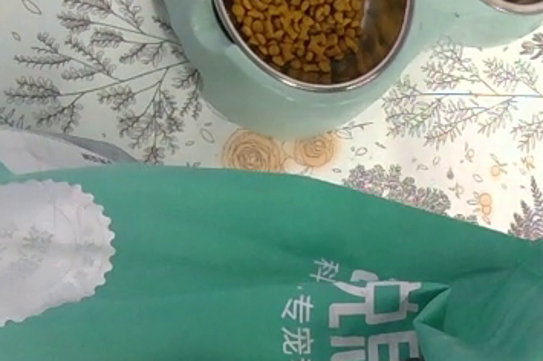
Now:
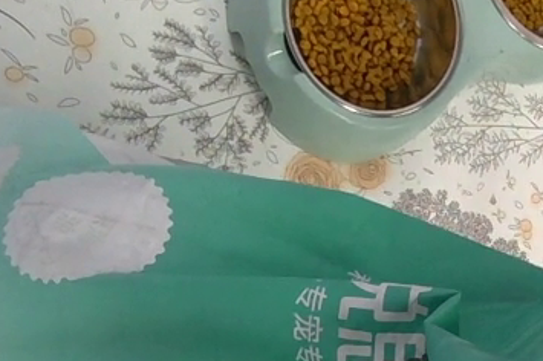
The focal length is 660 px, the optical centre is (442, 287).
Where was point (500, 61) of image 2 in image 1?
[456, 25]
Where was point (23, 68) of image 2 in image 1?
out of view
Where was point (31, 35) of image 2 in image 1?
out of view
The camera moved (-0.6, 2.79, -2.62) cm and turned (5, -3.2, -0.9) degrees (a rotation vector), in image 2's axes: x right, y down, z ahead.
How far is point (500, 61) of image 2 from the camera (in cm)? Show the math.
Match in image 1: (456, 25)
Lens distortion: small
Without the rotation = (456, 25) rotated by (-5, 3.2, 0.9) degrees = (496, 89)
Parallax in y = 89 − 61 = 28 px
Pixels from centre = 89 − 287 = -198 px
Depth = (focal length × move down − pixels from centre × move ahead) / parallax = (660 × 2.79 − (-198) × (-2.62)) / 28 = (1841.4 − 518.76) / 28 = 1322.64 / 28 = 47.2 cm
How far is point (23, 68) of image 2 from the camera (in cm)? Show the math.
Match in image 1: out of view, so can't triangulate
Depth by eye ≈ 36.6 cm
